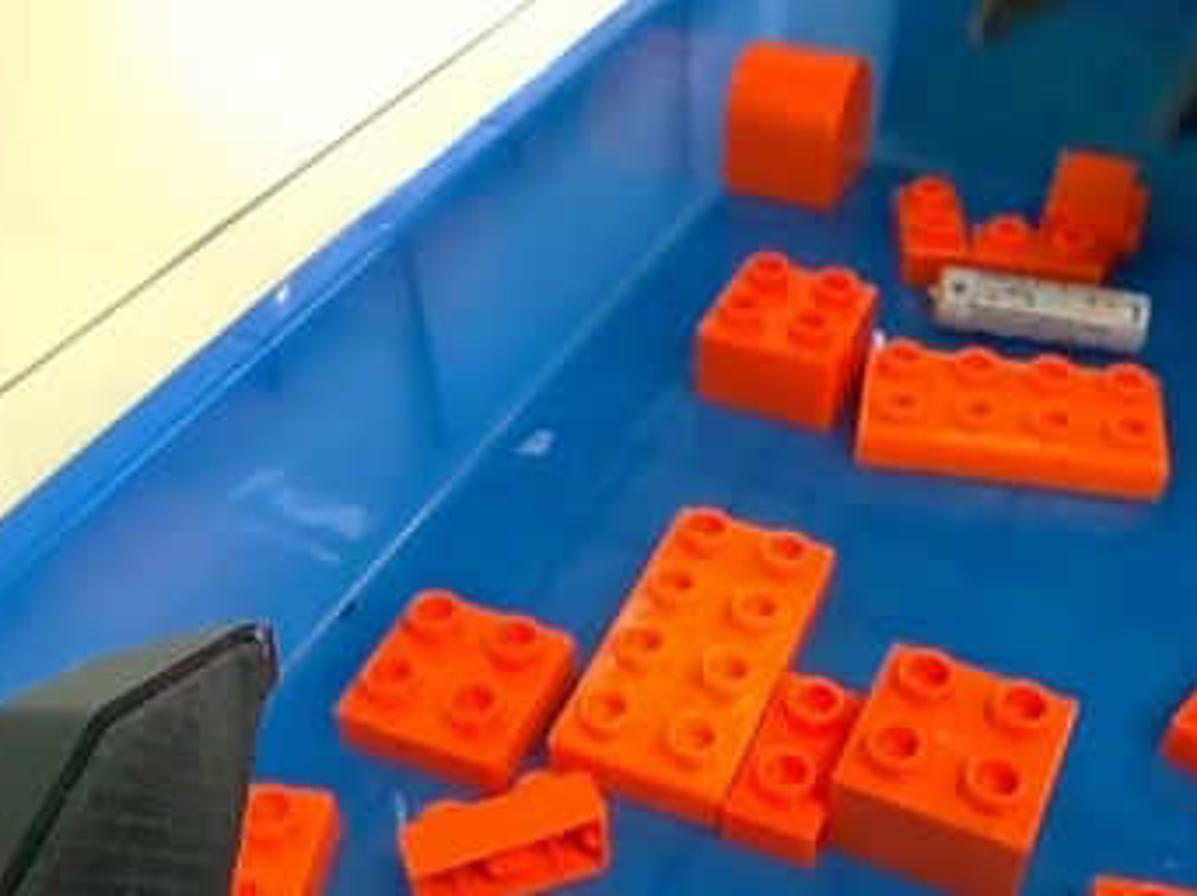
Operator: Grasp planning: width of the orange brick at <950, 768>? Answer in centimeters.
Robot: 2.9cm.
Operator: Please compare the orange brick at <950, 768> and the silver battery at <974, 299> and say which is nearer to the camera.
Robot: The orange brick.
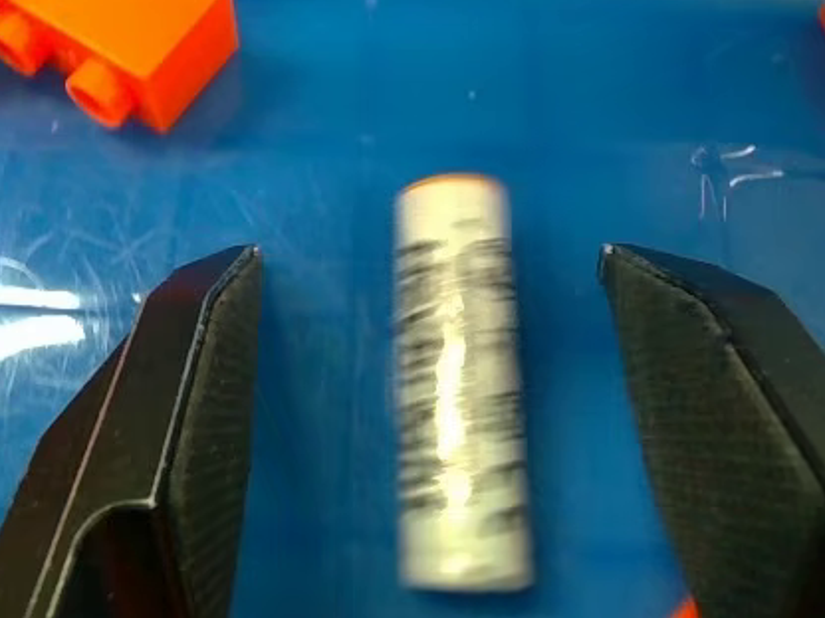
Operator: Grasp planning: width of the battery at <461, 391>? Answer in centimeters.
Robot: 1.5cm.
